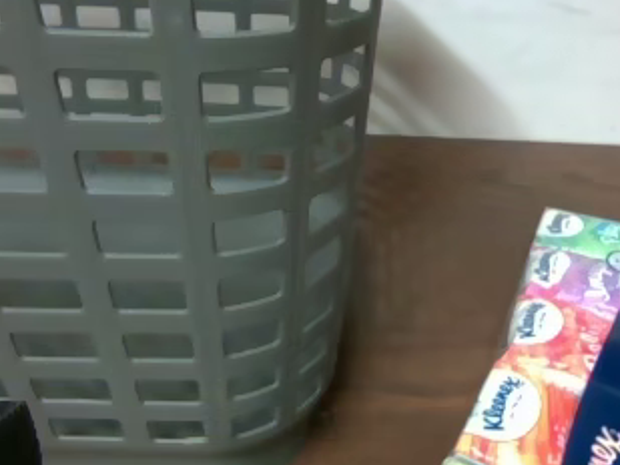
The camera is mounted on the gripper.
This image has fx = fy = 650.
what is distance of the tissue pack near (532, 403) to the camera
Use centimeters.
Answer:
I'd say 24 cm.
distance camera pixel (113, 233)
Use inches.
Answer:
It's 8 in away.
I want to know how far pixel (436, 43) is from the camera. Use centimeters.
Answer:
Somewhere near 58 cm.
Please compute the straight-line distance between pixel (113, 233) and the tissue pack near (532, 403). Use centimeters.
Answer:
They're about 16 cm apart.
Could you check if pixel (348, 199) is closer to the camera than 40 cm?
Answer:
yes
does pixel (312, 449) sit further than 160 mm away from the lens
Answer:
yes
